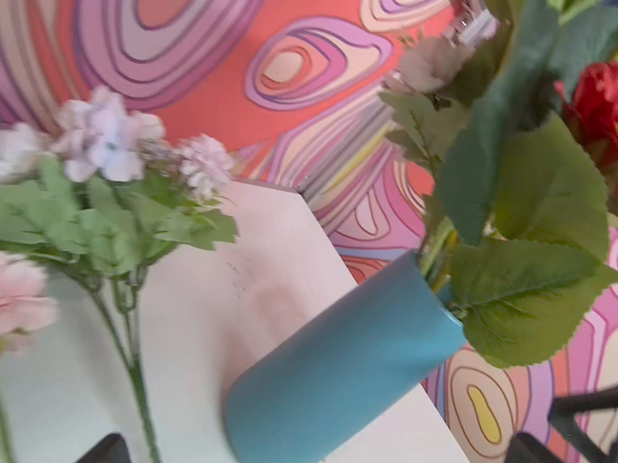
Exchanging the blue vase with the green leaf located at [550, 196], does the blue vase travel toward the image's right or left side?

right

A helper must lay a rope straight from the camera to one object. Which requires the longest rope, the blue vase or the green leaf?

the blue vase

If the photo were cut vertically halfway between the blue vase and the green leaf, would the green leaf be on the right or left piece?

right

Comparing closeness to the camera, which of these claims is accurate: the blue vase is nearer or the green leaf is nearer?

the green leaf is nearer

